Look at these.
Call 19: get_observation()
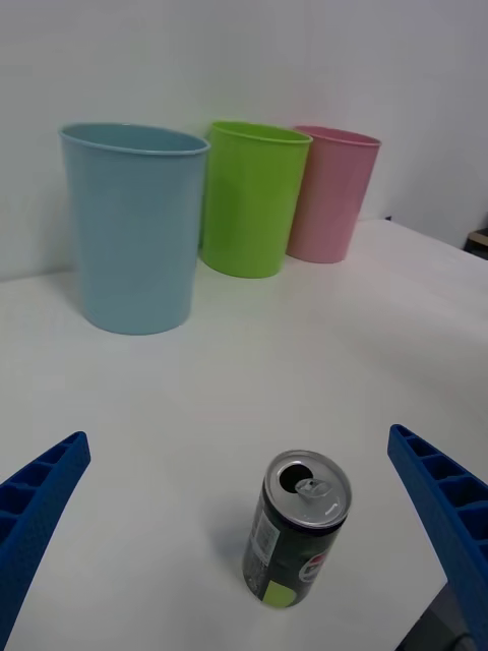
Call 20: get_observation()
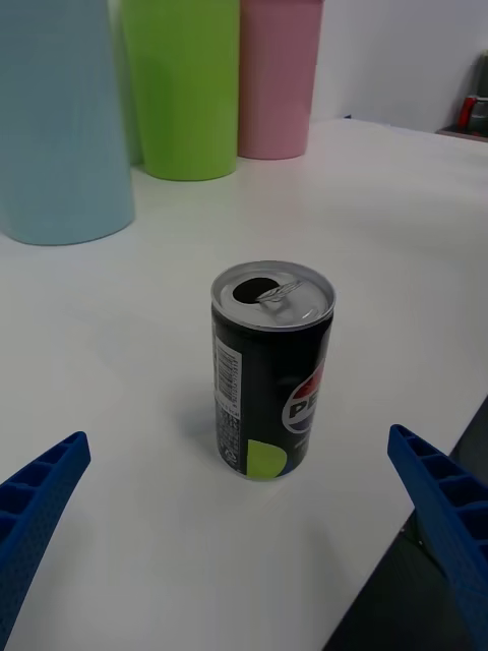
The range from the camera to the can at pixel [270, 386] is 16.9 cm.
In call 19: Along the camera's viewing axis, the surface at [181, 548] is 29.4 cm out.
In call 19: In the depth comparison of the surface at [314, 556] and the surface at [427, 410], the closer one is the surface at [314, 556].
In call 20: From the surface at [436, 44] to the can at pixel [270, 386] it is 142.4 cm.
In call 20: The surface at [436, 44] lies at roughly 116.1 cm from the camera.
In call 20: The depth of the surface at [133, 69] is 53.6 cm.
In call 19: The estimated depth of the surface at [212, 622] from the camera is 25.8 cm.
